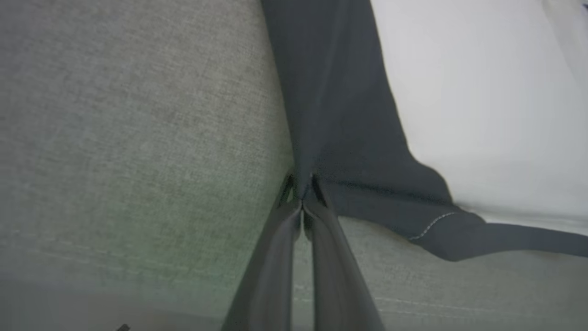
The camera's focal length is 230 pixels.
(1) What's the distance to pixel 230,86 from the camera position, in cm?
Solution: 11.5 centimetres
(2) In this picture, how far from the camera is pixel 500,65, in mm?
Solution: 180 millimetres
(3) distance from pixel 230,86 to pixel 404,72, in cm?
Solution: 12.7 centimetres
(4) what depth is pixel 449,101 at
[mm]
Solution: 171 millimetres
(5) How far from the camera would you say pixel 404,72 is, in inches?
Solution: 6.5 inches
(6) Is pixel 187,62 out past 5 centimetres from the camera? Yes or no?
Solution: yes
